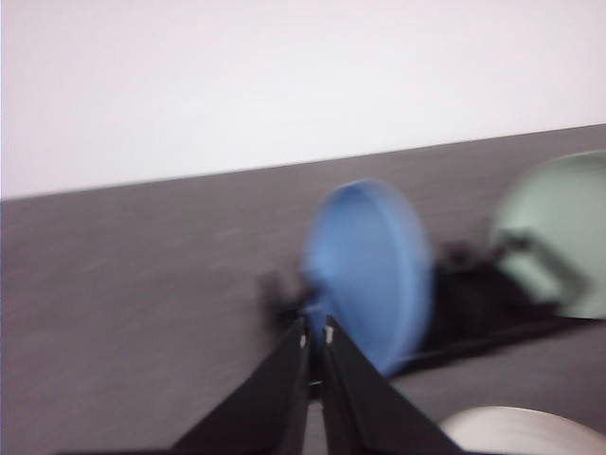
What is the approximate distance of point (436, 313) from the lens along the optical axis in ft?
1.67

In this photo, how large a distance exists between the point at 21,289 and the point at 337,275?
428 millimetres

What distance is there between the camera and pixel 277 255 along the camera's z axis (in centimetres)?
62.5

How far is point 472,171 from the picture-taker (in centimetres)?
81.2

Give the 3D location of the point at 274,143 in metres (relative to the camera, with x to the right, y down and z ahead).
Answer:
(-0.078, -0.158, 0.818)

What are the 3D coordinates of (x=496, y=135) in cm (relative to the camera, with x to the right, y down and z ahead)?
(39.5, -20.0, 94.1)

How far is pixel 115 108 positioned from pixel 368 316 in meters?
0.55

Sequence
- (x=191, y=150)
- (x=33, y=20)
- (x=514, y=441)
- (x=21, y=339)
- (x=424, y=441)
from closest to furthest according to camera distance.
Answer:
(x=424, y=441)
(x=514, y=441)
(x=21, y=339)
(x=33, y=20)
(x=191, y=150)

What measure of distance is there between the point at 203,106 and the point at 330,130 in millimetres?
241

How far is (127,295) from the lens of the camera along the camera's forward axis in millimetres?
568

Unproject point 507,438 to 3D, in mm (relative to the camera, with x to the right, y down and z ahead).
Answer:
(178, 195, 399)

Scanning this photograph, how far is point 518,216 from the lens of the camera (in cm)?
57.5

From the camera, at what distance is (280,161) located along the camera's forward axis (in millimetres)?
842

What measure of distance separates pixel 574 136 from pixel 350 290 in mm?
737

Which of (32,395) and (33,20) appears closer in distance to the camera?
(32,395)

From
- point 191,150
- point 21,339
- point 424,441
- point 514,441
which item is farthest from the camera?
point 191,150

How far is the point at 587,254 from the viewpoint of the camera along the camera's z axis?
50.6 cm

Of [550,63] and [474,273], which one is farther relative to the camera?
[550,63]

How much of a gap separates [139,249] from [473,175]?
0.59 meters

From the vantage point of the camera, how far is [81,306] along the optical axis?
55.3 cm

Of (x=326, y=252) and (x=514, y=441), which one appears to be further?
(x=326, y=252)

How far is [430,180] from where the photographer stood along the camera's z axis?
788 millimetres
